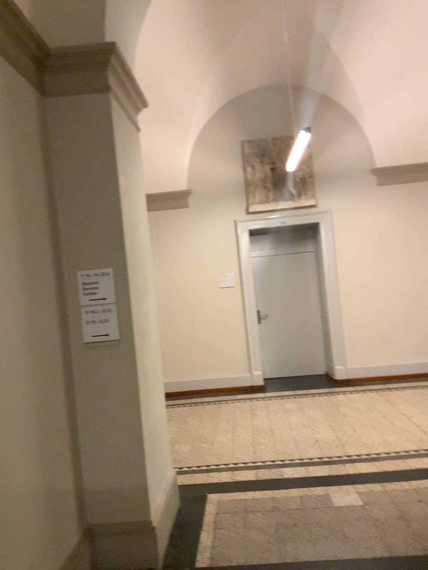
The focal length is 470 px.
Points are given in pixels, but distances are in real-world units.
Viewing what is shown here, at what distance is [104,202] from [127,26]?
41.5 inches

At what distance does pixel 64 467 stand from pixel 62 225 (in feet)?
4.39

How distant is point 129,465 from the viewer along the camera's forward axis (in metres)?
2.78

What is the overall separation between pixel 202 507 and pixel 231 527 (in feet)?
1.26

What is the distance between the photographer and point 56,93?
2707 millimetres

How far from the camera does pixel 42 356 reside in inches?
93.6

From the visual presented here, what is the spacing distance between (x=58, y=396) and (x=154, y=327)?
3.03 feet

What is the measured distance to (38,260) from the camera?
244 centimetres

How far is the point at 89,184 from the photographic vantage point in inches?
109

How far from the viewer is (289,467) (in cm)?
389

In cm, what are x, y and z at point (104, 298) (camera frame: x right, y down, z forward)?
(-63, 11, 275)

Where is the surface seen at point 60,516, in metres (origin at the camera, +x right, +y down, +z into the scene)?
(-0.79, 1.22, 2.43)

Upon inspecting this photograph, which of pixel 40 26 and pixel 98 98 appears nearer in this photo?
pixel 40 26

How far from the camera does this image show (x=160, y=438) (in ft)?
9.82

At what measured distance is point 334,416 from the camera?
16.3 feet

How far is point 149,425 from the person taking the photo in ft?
9.73

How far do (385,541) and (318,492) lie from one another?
73 centimetres

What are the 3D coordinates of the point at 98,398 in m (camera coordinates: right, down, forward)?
(-0.67, 0.70, 2.75)

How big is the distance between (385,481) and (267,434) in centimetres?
136
